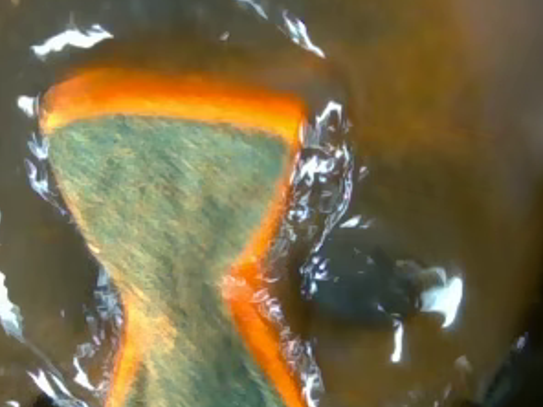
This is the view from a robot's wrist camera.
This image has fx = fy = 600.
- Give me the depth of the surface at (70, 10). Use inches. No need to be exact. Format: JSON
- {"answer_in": 5}
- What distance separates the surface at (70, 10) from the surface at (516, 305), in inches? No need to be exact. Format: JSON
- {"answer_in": 5}
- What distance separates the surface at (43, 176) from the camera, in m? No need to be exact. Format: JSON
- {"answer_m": 0.14}
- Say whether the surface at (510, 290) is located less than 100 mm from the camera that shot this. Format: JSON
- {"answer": false}
